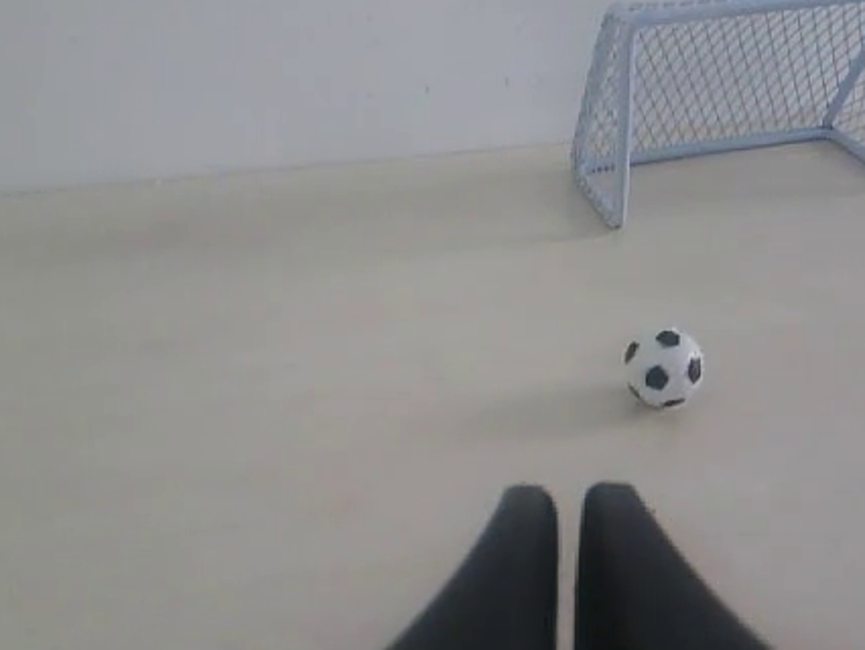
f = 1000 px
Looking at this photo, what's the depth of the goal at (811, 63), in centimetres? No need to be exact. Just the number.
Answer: 66
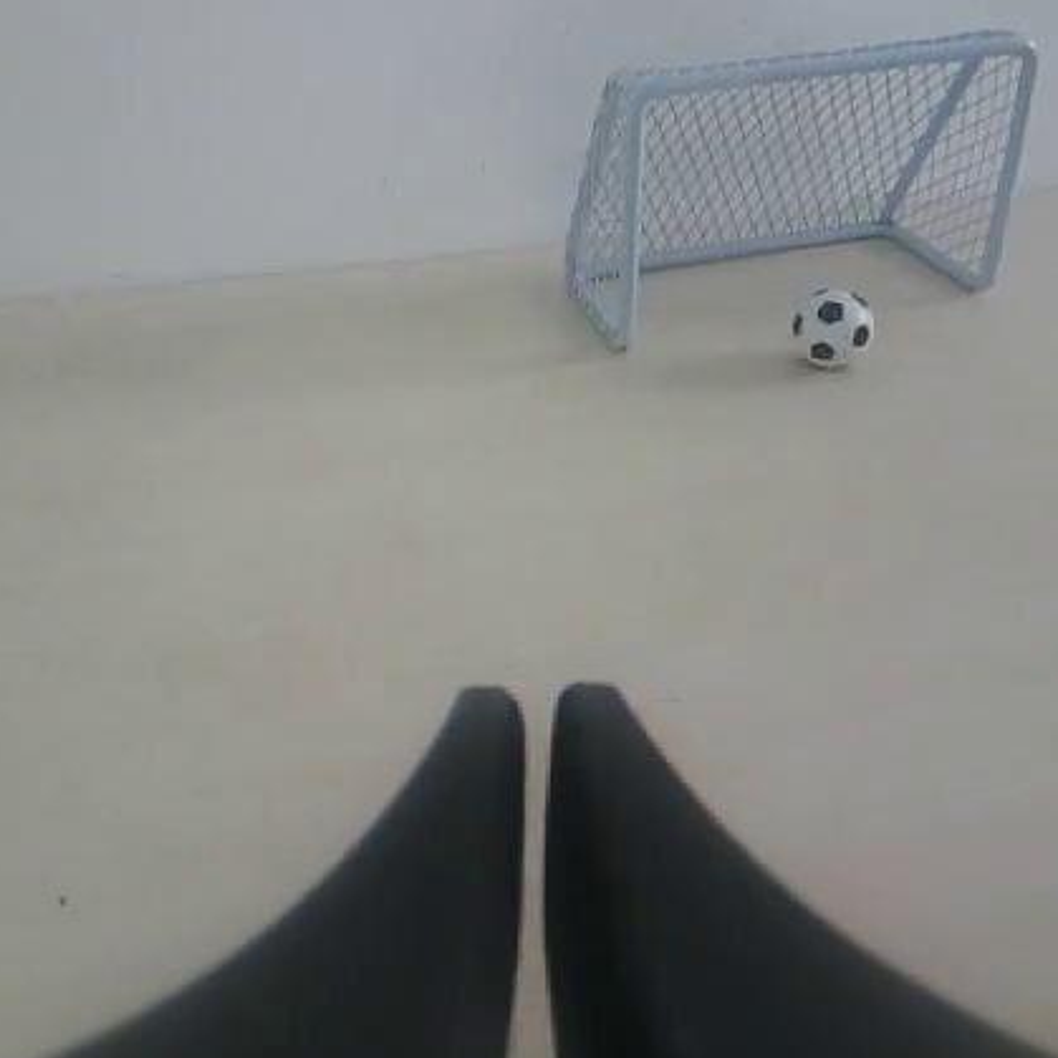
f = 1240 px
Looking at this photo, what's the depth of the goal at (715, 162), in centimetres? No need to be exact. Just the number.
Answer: 65
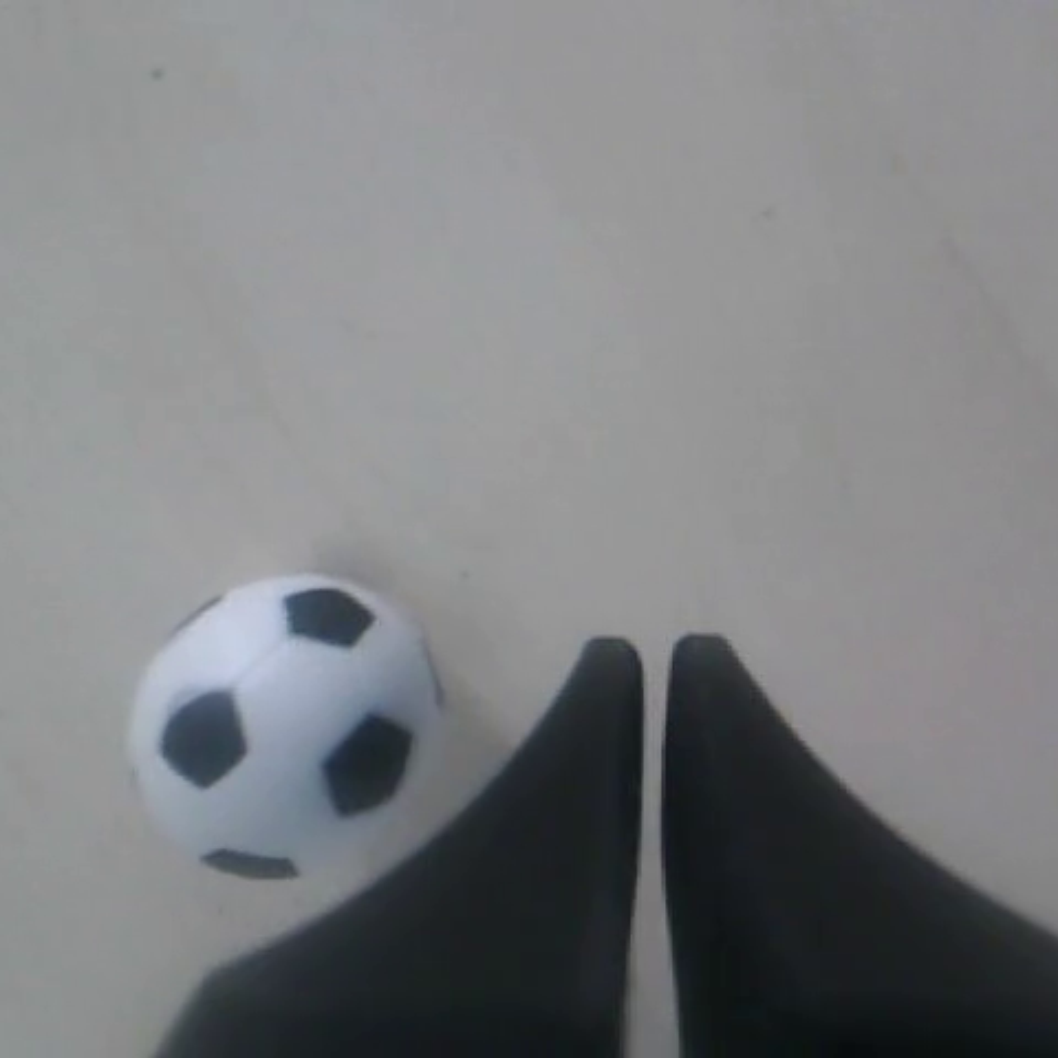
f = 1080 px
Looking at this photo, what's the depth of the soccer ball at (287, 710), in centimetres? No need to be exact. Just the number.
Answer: 12
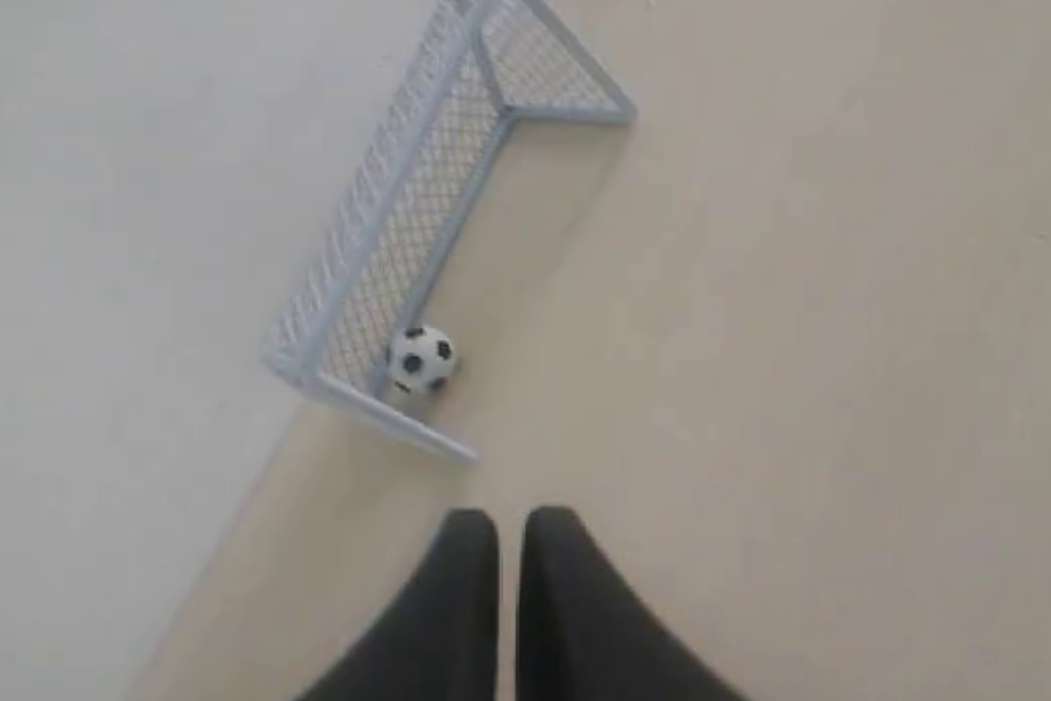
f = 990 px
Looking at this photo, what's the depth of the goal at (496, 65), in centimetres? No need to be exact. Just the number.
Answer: 52
